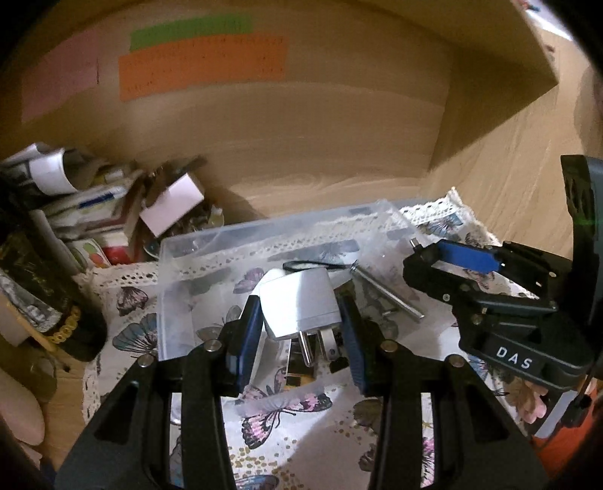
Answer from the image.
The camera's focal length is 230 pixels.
1. What's the distance to the white plug adapter at (299, 303) from the camera position? [cm]
Approximately 10.4 cm.
2. depth from camera for pixel (390, 306)
[cm]
Approximately 24.0 cm.
3. Measure how far the white plug adapter at (299, 303) and pixel (495, 195) are from each other. [cm]
Approximately 39.0 cm.
4. Ranking pixel (440, 371) and pixel (495, 195) by distance from the camera, which comes out farther?
Pixel (495, 195).
5. which is deeper pixel (187, 60) or pixel (350, 154)
Pixel (350, 154).
6. Q: distance between pixel (187, 60) and pixel (288, 222)? [cm]
Approximately 22.5 cm.
7. Find the distance between pixel (387, 253) and the camera. [cm]
Approximately 30.5 cm.
8. please estimate depth for pixel (288, 222)
[cm]
Approximately 23.9 cm.
